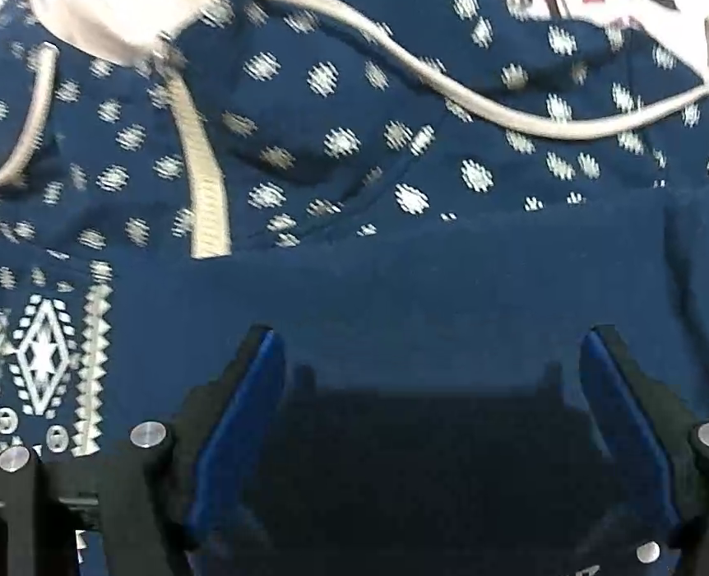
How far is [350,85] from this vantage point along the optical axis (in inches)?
6.75

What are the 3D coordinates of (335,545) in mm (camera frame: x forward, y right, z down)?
(150, -9, 84)

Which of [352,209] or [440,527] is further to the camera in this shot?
[352,209]

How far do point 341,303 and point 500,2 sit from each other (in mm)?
135

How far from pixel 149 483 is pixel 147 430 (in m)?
0.01

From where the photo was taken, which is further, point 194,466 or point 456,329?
point 456,329

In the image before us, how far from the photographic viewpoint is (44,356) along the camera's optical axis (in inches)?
7.55

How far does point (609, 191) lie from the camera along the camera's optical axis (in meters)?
0.17

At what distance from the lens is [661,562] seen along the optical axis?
5.08 inches

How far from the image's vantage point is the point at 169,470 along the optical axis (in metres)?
0.08

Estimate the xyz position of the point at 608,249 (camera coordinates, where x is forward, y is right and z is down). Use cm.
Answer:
(16.4, 9.0, -1.2)

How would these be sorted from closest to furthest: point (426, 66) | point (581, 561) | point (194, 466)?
point (194, 466) → point (581, 561) → point (426, 66)

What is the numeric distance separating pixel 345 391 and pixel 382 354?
0.02 meters

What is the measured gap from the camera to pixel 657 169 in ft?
0.57

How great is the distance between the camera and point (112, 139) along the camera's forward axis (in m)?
0.19

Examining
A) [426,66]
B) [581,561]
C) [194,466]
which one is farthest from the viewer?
[426,66]

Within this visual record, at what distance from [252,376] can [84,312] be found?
13.2 centimetres

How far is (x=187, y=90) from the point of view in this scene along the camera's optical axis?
0.17 m

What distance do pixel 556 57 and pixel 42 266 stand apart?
24.5 cm

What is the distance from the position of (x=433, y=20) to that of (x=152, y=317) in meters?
0.16

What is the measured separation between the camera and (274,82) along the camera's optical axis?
0.17 m

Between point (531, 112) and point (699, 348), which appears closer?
point (699, 348)

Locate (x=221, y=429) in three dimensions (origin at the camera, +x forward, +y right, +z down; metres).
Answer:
(0.087, -0.024, 0.026)
